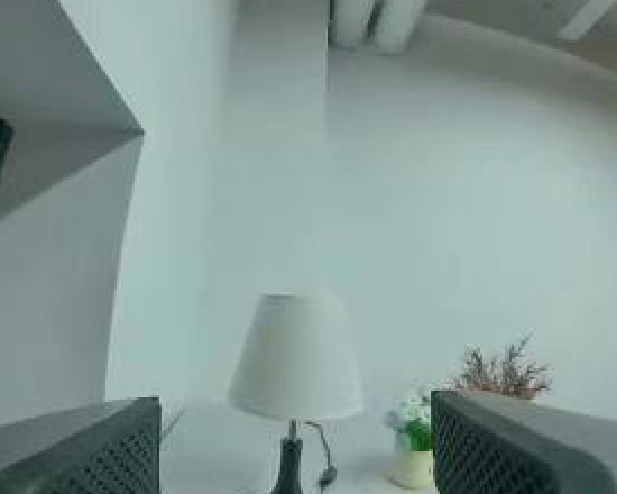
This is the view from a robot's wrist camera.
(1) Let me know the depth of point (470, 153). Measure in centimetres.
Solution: 142.4
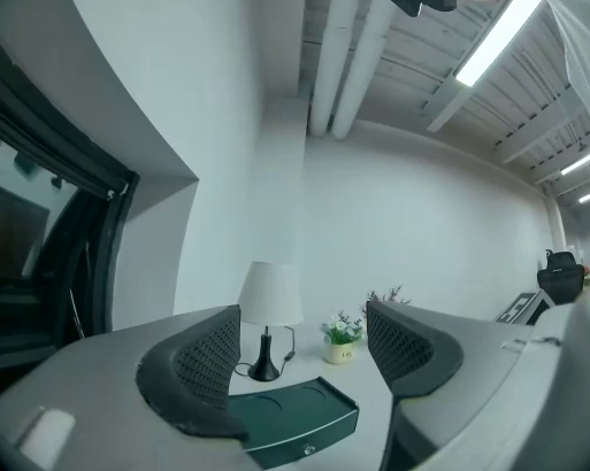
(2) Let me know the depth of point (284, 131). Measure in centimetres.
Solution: 123.7
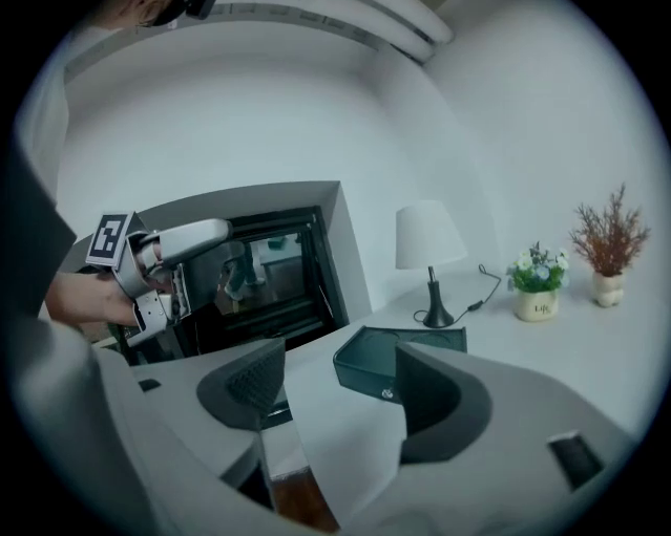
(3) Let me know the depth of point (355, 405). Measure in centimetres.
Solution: 23.7
